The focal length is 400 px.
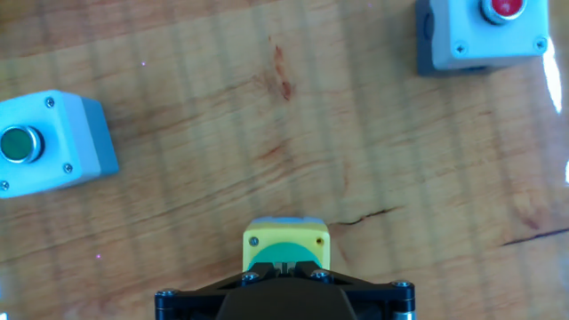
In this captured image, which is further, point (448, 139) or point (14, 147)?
point (448, 139)

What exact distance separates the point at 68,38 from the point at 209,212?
213 millimetres

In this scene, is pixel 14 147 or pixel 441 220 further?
pixel 441 220

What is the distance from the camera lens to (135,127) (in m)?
0.386

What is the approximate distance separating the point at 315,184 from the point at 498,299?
0.689ft

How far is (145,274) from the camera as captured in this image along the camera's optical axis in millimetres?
390

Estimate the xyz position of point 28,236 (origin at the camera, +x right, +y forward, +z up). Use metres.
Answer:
(-0.251, 0.388, -0.068)

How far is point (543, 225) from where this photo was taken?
1.276ft

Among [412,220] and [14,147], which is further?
[412,220]

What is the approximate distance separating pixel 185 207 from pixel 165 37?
163mm

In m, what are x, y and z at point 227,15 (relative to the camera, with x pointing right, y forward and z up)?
(-0.058, 0.382, 0.143)

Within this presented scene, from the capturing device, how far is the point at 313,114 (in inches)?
15.18

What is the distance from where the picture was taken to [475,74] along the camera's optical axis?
38.3 centimetres

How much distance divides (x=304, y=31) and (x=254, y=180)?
0.149 meters

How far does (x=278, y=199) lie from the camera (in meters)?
0.388

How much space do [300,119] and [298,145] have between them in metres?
0.025

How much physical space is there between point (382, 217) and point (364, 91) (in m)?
0.123

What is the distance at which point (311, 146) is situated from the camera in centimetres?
38.7

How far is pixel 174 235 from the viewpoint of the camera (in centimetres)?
38.9

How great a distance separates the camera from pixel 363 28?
383 millimetres

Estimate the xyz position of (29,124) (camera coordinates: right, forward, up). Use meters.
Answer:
(-0.200, 0.312, 0.032)
